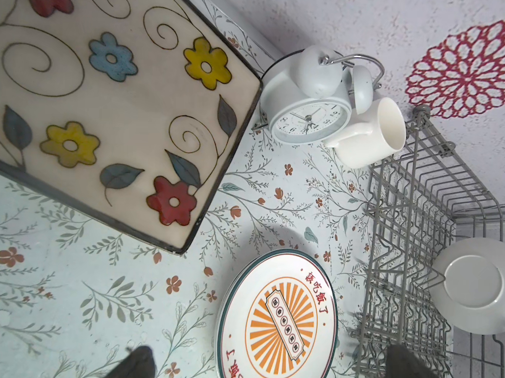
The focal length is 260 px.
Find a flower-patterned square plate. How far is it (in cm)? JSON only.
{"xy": [92, 89], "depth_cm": 19.9}
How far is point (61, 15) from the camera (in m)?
0.194
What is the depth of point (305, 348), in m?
0.321
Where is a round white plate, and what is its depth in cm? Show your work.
Position in the image: (484, 298)
Endpoints: (479, 333), (488, 238)
Size in the image = sqrt((488 - 479)**2 + (333 - 238)**2) = 95 px
True size ~ 17.2 cm
Distance = focal length * true size / size in the image = 260 * 17.2 / 95 = 47.1 cm
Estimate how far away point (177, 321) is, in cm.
25.8
